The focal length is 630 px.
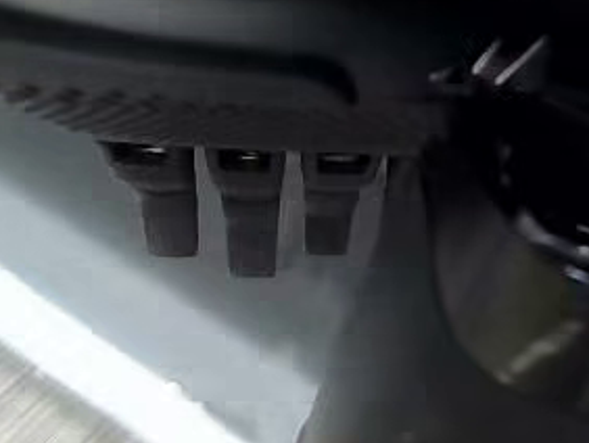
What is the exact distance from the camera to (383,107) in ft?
0.215

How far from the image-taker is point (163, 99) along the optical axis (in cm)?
6.9

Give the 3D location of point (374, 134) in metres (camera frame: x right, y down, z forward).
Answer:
(0.009, -0.010, 0.071)

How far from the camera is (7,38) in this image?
0.198 ft

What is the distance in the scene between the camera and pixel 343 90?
0.207 ft

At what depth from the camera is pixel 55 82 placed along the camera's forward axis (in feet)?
0.217

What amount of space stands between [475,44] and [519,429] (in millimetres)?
36

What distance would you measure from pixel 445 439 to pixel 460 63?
0.119 ft

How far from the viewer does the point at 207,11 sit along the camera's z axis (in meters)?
0.056

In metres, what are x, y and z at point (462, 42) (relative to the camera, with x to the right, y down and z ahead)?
(0.015, -0.016, 0.057)

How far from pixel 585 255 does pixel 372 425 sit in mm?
28

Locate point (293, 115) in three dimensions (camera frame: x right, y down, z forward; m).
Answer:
(0.000, -0.011, 0.070)

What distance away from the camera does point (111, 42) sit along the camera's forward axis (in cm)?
6.0

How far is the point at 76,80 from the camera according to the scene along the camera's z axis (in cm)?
6.5

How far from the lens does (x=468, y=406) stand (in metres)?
0.059
